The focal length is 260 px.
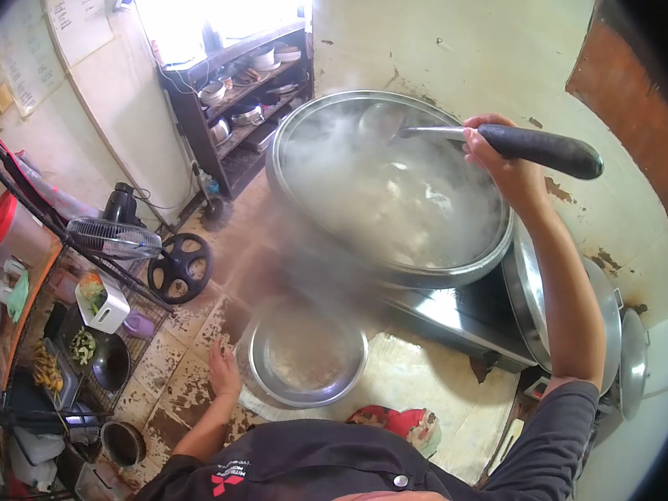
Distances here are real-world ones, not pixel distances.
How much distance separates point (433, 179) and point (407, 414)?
546mm

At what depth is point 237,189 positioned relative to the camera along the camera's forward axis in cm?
174.4

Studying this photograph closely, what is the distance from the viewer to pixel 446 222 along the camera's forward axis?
496 millimetres

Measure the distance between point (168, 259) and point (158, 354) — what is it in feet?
2.036

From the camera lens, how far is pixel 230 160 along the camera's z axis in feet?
5.848

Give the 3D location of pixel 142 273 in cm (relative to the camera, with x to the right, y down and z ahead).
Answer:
(-135.7, 14.9, 145.9)

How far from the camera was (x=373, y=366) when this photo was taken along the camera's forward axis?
548 millimetres

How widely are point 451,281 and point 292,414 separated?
0.436 m

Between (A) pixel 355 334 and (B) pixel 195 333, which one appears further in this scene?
(B) pixel 195 333

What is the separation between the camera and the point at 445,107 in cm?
53.6

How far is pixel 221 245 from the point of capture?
5.661ft

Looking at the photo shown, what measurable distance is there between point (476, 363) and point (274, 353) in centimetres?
51.2

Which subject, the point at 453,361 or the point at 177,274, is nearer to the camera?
the point at 453,361

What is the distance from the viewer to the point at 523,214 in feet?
0.677

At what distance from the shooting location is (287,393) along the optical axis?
1.549ft

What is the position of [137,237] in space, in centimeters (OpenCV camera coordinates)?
(-93.9, -7.4, 97.7)

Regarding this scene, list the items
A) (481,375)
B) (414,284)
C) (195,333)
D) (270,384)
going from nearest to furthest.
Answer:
(414,284) → (270,384) → (481,375) → (195,333)

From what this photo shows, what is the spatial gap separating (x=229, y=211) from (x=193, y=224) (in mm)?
293

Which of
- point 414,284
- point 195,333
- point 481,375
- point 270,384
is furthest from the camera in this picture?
point 195,333

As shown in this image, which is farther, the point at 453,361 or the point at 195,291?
the point at 195,291

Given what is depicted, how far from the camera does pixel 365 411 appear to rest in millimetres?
494

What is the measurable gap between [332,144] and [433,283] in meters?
0.340

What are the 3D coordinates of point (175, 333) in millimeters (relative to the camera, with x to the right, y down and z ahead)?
(-950, 497, 1281)
